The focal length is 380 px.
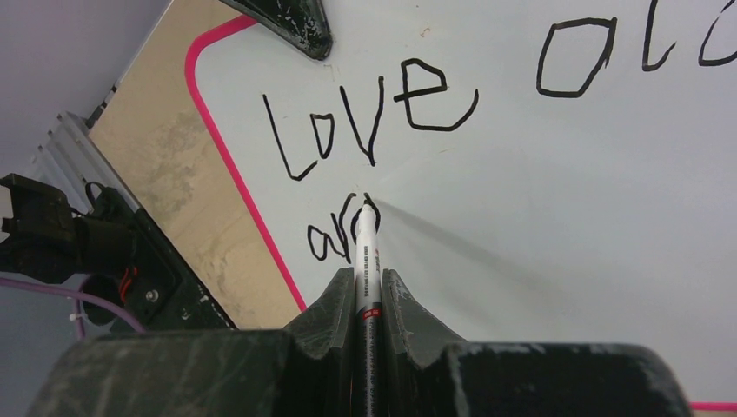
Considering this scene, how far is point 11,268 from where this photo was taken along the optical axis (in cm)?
35.0

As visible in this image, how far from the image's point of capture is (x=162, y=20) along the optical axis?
0.542 m

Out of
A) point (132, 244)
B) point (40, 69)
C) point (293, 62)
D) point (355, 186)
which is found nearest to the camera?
point (293, 62)

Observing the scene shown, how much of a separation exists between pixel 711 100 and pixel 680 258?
0.268 feet

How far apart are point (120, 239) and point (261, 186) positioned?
1.032 feet

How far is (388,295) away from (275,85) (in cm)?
13.2

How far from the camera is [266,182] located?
22.4cm

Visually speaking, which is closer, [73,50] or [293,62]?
[293,62]

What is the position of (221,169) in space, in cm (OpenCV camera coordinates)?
(-18.0, -5.1, 43.9)

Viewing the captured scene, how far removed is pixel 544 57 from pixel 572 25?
16 mm

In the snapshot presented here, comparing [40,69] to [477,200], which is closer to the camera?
[477,200]

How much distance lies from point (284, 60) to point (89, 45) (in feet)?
1.834

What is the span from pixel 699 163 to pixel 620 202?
3.6 cm

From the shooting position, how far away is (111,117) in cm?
54.5

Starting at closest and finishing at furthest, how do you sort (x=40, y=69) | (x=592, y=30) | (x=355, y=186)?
(x=592, y=30)
(x=355, y=186)
(x=40, y=69)

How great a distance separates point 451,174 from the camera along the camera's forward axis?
0.199 metres

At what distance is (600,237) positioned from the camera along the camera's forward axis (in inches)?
7.89

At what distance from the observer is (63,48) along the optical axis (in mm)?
536

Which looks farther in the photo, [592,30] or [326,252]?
[326,252]

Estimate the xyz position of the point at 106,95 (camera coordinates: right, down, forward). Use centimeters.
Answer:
(-43.4, -19.2, 60.2)

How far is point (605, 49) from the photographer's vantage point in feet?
0.527

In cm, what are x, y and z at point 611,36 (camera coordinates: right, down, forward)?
(10.0, -7.5, 15.8)

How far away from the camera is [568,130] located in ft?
0.582
